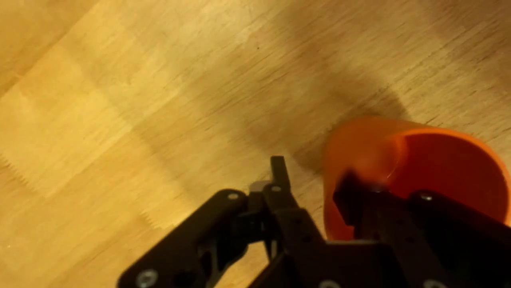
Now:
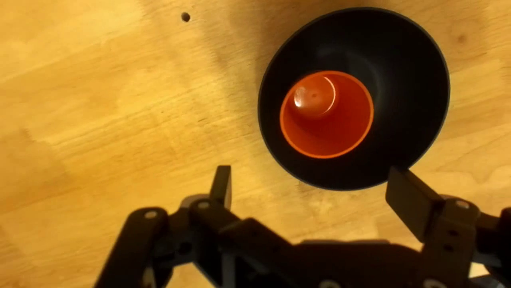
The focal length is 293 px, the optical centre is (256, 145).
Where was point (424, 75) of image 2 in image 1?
out of view
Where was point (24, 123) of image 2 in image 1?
[139, 205]
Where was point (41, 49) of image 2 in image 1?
[150, 84]
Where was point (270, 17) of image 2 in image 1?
out of view
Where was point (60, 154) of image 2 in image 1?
hidden
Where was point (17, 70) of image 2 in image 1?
[119, 128]
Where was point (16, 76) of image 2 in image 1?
[120, 137]
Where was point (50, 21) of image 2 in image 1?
[158, 35]
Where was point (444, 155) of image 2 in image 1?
out of view
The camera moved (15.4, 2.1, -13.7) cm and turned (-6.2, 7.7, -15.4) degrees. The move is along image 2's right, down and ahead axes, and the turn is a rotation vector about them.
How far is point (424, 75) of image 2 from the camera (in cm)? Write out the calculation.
Match in image 1: out of view, so can't triangulate
Estimated depth ≈ 27.0 cm
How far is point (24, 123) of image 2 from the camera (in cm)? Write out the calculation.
Match in image 1: (139, 205)
Lens distortion: small
Corrected for the turn = (139, 205) rotated by (6.2, -7.7, 15.4) degrees = (84, 135)
Shift in x = 84 − 24 = 60 px
Pixels from centre = 84 − 256 = -172 px
Depth = (focal length × move right − pixels from centre × move ahead) / shift = (293 × 15.4 − (-172) × (-13.7)) / 60 = (4512.2 − 2356.4) / 60 = 2155.8 / 60 = 35.9 cm
